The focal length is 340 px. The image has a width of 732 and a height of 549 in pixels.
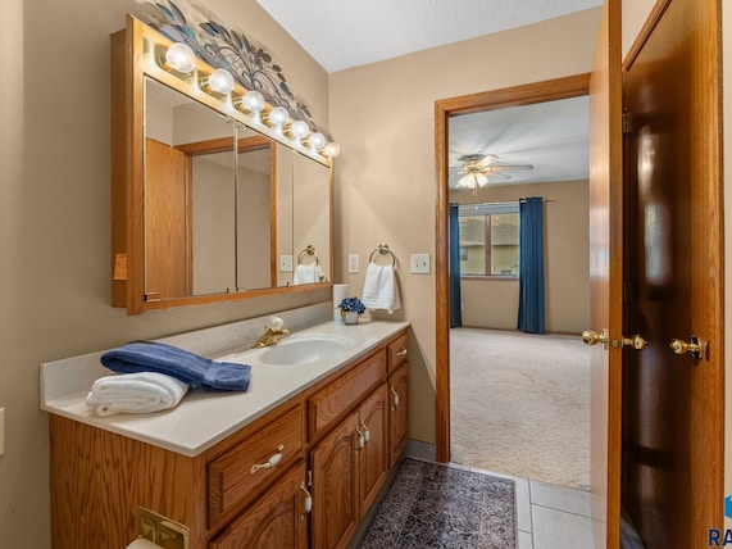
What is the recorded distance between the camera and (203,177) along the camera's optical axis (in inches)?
52.9

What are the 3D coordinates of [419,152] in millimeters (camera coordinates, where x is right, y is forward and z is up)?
(315, 2048, 724)

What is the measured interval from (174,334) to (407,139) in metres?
1.63

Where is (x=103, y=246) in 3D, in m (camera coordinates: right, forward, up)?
(-0.80, 1.03, 0.08)

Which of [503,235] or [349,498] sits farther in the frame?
[503,235]

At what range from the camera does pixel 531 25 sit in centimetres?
183

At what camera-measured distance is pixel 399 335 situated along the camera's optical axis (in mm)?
1916

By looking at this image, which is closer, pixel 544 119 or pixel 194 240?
pixel 194 240

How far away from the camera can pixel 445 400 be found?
2.05 metres

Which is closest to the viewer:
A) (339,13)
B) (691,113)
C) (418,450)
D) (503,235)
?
(691,113)

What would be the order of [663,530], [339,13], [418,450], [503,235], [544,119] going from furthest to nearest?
[503,235]
[544,119]
[418,450]
[339,13]
[663,530]

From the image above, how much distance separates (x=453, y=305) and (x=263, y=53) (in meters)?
5.09

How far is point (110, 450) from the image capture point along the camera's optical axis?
79 cm

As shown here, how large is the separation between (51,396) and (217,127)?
107 cm

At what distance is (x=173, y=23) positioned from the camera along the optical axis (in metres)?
1.22

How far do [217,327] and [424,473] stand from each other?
1.41 meters

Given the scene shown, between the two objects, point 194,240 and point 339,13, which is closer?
point 194,240

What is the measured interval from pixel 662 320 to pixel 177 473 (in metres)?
1.54

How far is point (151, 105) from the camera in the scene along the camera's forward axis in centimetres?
109

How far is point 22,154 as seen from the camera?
0.85m

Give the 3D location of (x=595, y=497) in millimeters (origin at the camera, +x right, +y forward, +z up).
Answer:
(913, 1408, -887)

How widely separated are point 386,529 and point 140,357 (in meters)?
1.30

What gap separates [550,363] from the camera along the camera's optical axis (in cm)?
401
